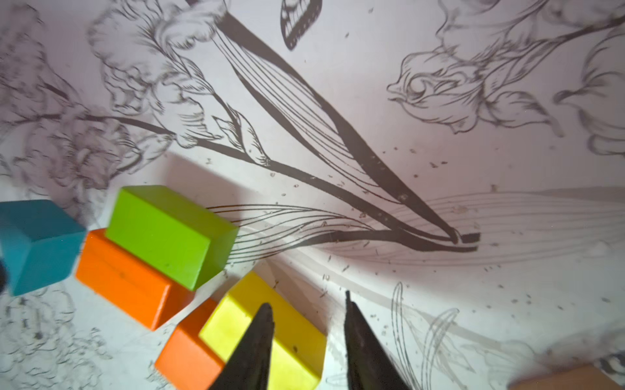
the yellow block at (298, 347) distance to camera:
11.2 cm
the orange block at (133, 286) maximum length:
6.3 cm
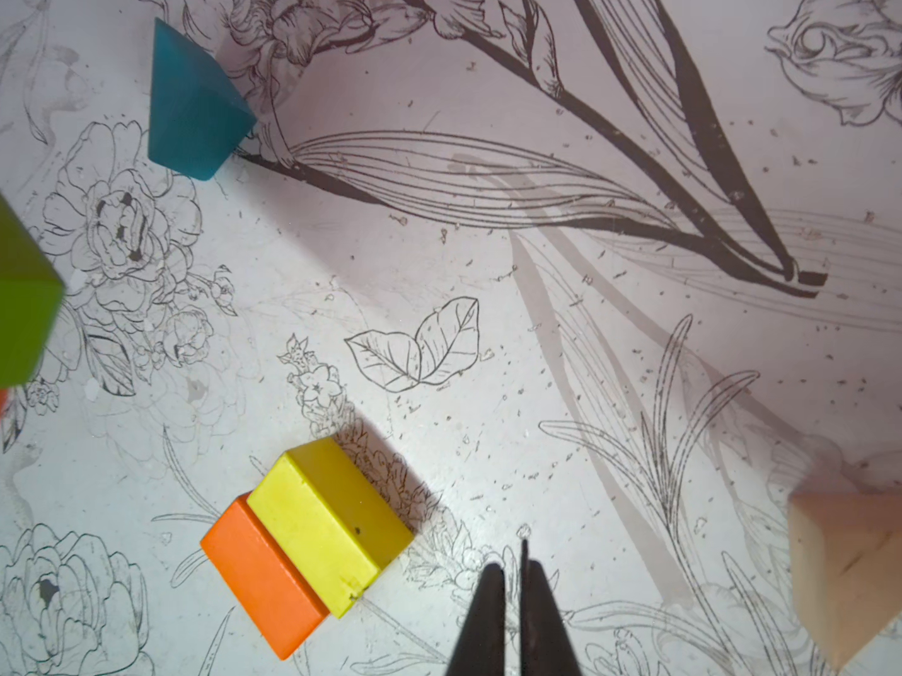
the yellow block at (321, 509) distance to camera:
16.9 cm
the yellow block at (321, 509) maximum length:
5.9 cm
